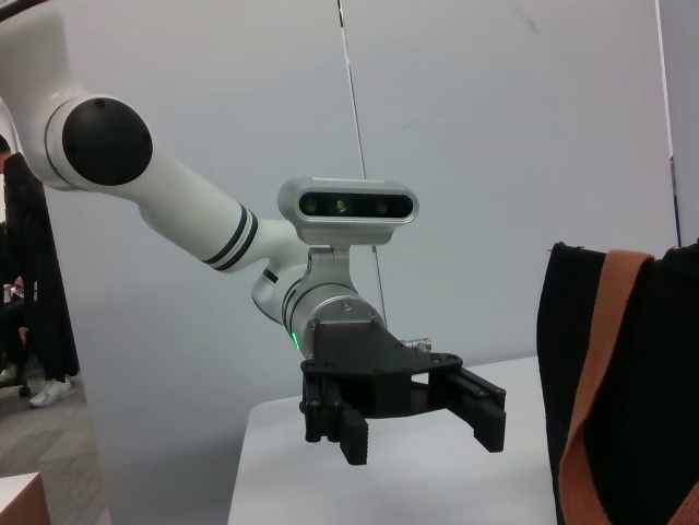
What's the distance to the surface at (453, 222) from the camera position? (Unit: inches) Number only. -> 34.4
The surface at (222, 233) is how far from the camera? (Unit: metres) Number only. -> 0.558
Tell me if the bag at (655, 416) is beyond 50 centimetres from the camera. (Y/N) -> N
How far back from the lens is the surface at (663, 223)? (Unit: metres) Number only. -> 0.903
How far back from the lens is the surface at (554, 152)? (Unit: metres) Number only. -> 0.879
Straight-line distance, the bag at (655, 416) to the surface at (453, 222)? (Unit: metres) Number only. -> 0.600
